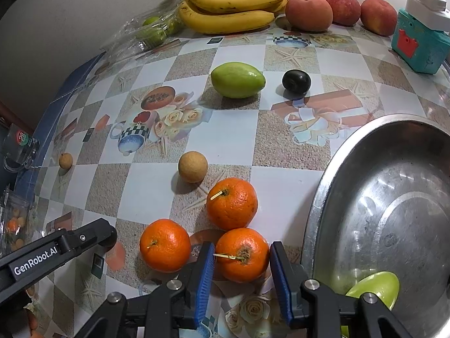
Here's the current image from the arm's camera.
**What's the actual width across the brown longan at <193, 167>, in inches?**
1.0 in

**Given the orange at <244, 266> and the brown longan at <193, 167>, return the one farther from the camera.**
the brown longan

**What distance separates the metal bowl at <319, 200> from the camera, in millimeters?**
116 mm

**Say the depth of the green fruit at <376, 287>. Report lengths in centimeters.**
9.6 cm

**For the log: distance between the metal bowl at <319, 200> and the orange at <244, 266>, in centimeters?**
6.1 cm

